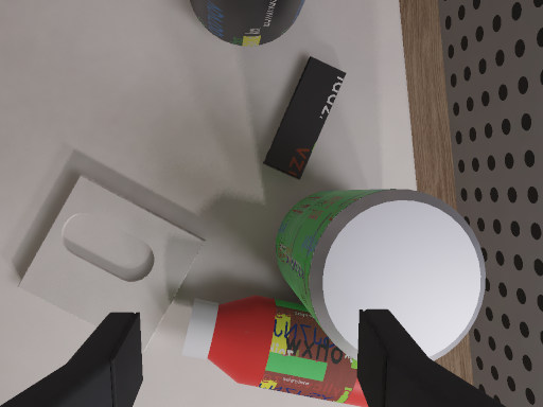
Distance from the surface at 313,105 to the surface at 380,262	0.136 m
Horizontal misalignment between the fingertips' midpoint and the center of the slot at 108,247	0.071 m
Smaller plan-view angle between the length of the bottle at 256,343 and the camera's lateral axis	13 degrees
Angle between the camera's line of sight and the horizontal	84 degrees
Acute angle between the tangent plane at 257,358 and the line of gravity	83 degrees
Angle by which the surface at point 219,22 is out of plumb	0 degrees
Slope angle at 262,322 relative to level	37 degrees
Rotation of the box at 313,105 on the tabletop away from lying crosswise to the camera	66 degrees
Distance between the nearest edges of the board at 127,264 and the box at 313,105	0.055 m
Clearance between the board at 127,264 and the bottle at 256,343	0.011 m
